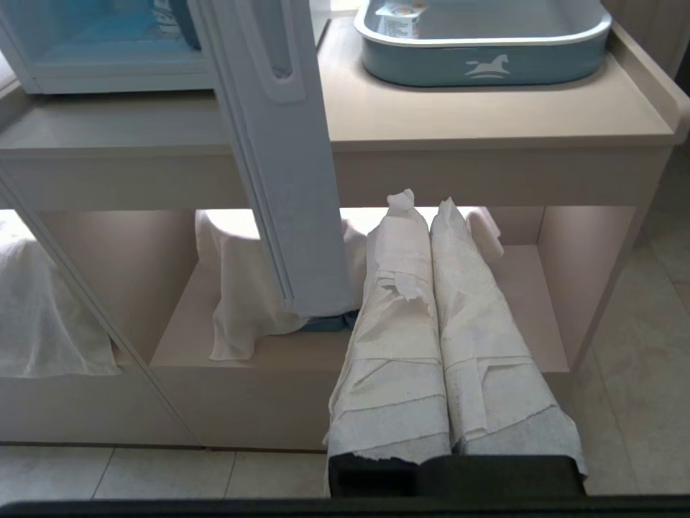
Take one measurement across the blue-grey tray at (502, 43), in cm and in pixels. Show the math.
True size ≈ 31.7 cm
Endpoints: (363, 43), (604, 43)
Size in pixels = 604 − 363 = 241 px
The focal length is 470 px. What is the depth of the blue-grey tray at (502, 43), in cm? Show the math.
Depth = focal length × true size ÷ size in pixels = 470 × 31.7 ÷ 241 = 61.8 cm
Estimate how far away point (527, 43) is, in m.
0.582
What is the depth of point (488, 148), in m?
0.539
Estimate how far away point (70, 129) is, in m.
0.588
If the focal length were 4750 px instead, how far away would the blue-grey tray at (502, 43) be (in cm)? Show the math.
Depth = focal length × true size ÷ size in pixels = 4750 × 31.7 ÷ 241 = 624.8 cm
